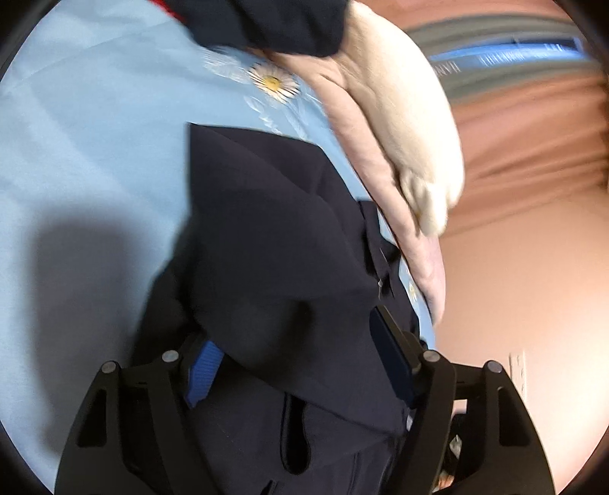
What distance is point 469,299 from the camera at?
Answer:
It's roughly 1111 mm from the lens.
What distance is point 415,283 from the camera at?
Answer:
It's roughly 644 mm from the lens.
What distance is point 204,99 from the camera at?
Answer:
It's roughly 131 mm from the lens.
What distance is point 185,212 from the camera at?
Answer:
It's roughly 110 mm from the lens.
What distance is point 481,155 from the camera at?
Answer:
It's roughly 893 mm from the lens.
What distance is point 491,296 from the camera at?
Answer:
It's roughly 1018 mm from the lens.
